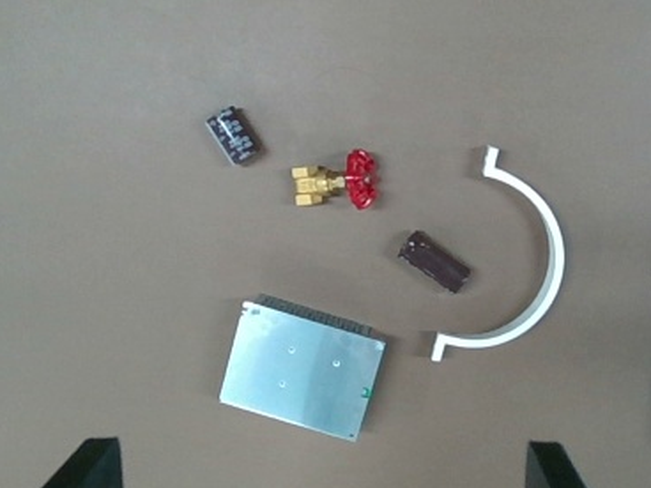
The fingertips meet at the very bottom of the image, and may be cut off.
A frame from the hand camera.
| side shift to align with the capacitor at 436,262 | 7.1 cm right |
| depth at the capacitor at 436,262 | 60.5 cm |
